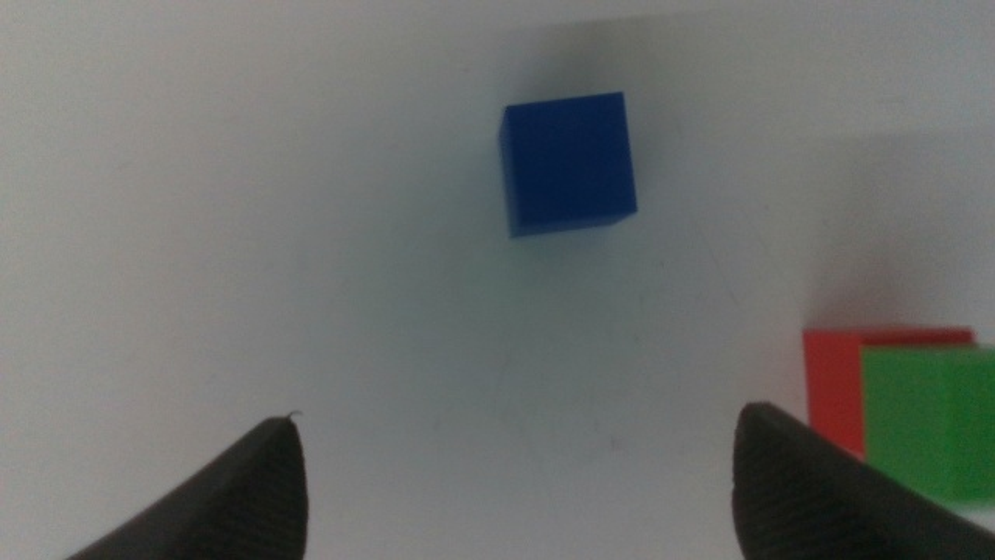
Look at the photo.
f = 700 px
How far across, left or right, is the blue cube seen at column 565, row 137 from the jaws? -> Around 23 mm to the right.
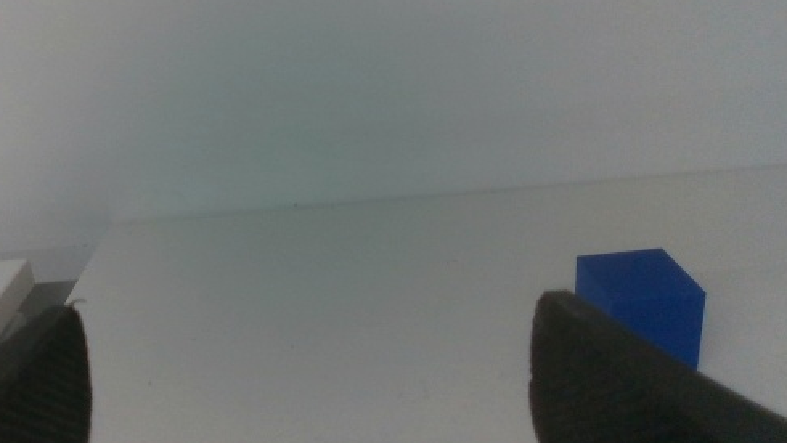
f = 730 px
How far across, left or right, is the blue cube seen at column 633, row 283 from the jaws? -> Around 182 mm to the right.
